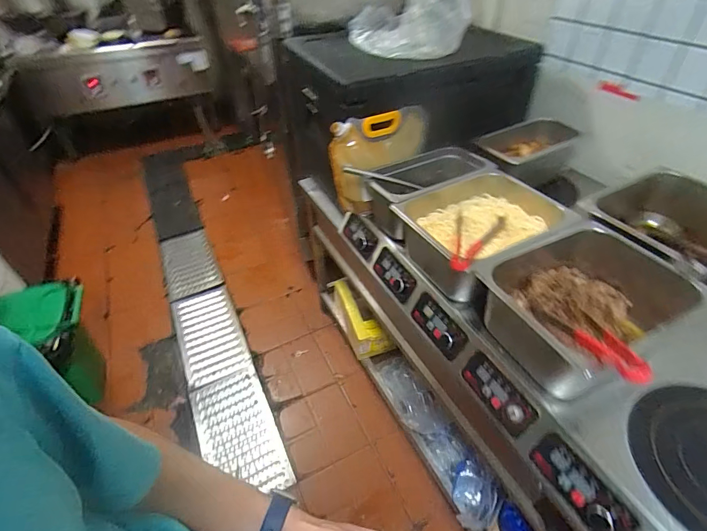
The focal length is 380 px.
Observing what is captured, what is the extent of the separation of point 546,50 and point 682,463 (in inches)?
45.12

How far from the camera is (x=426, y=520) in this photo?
126.6cm

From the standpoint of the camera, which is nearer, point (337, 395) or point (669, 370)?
point (669, 370)

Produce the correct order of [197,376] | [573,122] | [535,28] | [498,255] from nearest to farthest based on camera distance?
[498,255], [573,122], [535,28], [197,376]

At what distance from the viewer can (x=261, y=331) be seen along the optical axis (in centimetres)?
199.8

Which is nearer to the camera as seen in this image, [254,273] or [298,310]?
[298,310]

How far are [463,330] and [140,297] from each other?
2080mm

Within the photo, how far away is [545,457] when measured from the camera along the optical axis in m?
0.638

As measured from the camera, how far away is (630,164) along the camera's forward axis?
113.5 centimetres

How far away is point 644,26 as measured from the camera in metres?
0.992

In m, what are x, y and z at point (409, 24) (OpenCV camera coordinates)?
(0.175, -0.751, 1.193)

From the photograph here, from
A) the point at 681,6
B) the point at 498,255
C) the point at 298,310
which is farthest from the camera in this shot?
the point at 298,310

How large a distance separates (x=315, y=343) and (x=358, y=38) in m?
1.280

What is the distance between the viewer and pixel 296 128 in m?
1.713

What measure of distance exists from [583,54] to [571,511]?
120.2 centimetres

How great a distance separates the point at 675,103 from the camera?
100.1 centimetres

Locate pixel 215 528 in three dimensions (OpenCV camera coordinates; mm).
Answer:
(-143, 271, 395)

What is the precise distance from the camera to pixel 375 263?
1022mm

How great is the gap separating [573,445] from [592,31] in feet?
3.729

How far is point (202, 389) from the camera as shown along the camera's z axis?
69.47 inches

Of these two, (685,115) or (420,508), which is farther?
(420,508)

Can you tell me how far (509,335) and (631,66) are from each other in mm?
891

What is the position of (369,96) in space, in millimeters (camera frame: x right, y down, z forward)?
(46, -477, 1078)
